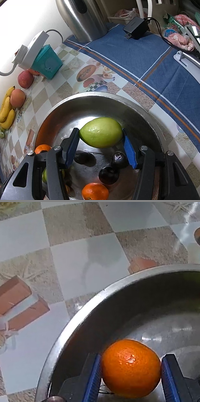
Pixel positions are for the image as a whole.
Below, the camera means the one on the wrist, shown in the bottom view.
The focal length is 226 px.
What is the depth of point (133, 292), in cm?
16.8
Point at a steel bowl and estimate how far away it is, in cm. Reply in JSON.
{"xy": [66, 335], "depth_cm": 14.0}
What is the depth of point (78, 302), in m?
0.19
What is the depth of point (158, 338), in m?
0.18
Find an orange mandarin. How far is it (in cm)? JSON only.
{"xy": [130, 368], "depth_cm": 11.1}
